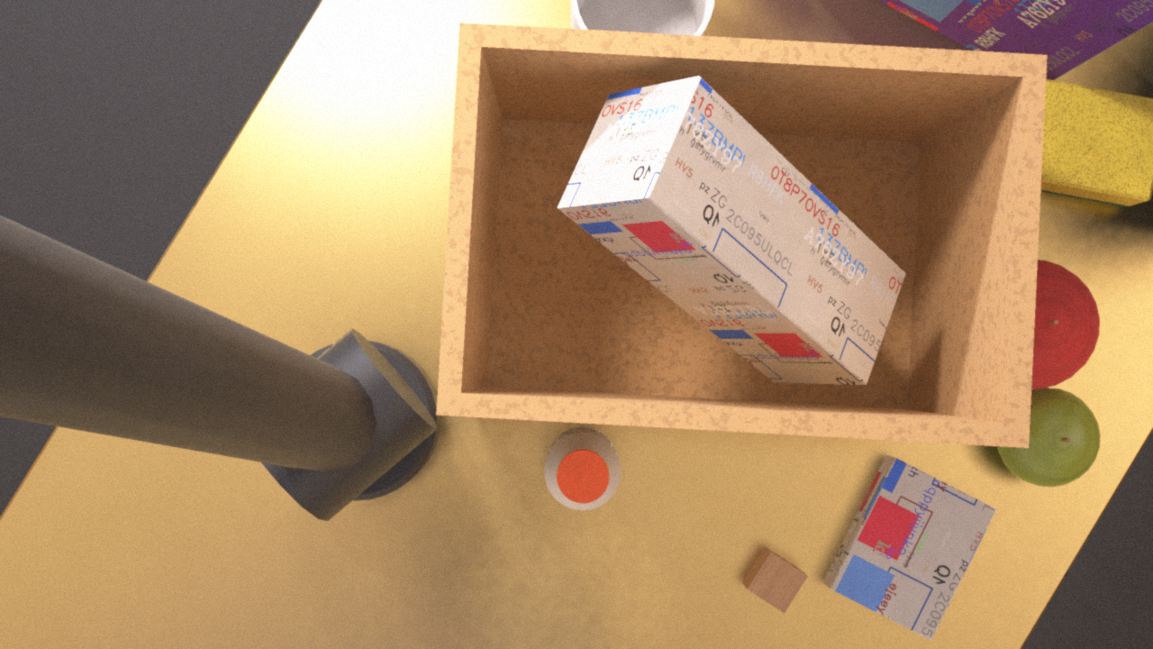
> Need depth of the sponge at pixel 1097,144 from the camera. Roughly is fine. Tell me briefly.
Looks like 91 cm.
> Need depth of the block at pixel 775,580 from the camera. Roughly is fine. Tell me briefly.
Looks like 91 cm.
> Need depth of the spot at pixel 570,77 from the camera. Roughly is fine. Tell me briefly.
Looks like 79 cm.
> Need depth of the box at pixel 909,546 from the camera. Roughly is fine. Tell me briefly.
Looks like 91 cm.
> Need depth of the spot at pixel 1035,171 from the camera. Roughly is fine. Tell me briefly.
Looks like 73 cm.
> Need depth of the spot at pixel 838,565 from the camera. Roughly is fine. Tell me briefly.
Looks like 92 cm.
